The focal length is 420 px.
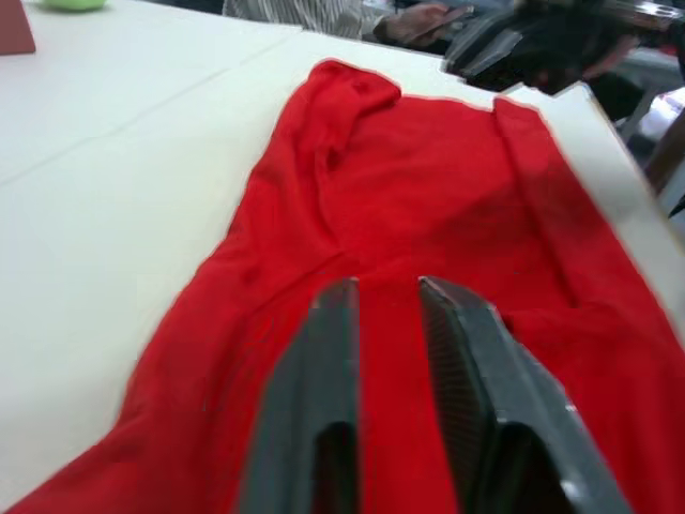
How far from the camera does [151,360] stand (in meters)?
0.159

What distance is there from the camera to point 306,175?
294 mm

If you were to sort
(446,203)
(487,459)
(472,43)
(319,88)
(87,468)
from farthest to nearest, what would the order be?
(319,88)
(446,203)
(472,43)
(87,468)
(487,459)

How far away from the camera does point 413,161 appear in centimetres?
33.2

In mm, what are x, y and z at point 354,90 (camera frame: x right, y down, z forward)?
(12, -164, 418)

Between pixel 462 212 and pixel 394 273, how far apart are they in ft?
0.282

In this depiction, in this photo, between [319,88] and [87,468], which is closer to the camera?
[87,468]

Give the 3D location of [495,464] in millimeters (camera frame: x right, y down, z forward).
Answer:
(22, 30, 61)

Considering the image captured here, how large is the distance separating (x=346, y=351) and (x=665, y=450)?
0.521ft

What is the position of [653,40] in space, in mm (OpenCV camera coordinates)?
(155, -107, 207)

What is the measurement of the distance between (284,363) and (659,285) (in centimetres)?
26.9

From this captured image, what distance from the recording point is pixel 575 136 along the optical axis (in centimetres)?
43.4

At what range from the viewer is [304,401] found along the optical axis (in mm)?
60

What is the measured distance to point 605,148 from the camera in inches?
16.52

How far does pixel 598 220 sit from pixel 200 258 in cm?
26.7

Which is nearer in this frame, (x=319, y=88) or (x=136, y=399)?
(x=136, y=399)

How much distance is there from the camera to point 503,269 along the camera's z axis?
24.2 centimetres

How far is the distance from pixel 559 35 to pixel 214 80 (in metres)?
0.347

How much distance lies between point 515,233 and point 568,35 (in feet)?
0.374

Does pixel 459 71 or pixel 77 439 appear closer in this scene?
pixel 77 439

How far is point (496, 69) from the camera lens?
0.715 ft

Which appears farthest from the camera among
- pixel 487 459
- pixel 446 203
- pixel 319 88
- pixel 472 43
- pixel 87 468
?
pixel 319 88

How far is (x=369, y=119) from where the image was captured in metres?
0.388
